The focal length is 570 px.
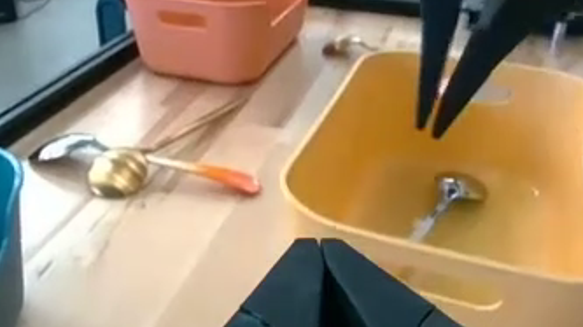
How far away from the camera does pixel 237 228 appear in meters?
0.342

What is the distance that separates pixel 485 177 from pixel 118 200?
0.798 ft

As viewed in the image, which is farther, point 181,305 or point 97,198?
point 97,198

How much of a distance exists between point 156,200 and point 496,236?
8.23 inches

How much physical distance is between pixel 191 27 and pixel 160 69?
0.199ft

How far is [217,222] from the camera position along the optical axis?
34.5 centimetres

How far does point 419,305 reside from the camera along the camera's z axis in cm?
7.6

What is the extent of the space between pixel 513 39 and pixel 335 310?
0.585 ft

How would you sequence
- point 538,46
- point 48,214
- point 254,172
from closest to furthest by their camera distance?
point 48,214 → point 254,172 → point 538,46

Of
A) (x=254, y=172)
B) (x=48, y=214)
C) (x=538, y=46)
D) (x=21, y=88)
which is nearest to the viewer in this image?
(x=48, y=214)

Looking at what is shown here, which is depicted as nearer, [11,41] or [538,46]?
[538,46]

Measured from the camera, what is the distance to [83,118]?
45.5cm

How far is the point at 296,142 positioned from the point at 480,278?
0.243 metres

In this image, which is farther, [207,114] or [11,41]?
[11,41]

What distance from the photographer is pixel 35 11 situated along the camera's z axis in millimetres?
3454

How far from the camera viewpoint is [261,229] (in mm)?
341

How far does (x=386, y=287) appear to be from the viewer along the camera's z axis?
82mm

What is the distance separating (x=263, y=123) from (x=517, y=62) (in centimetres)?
29.3

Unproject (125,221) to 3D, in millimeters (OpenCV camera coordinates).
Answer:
(-102, 35, 343)

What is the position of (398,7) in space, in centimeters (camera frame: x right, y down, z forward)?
(13.2, -19.4, 71.3)

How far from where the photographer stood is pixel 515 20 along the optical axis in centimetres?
22.3

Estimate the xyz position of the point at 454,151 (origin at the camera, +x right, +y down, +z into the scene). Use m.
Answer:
(0.111, -0.008, 0.392)

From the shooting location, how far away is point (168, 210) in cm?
35.4
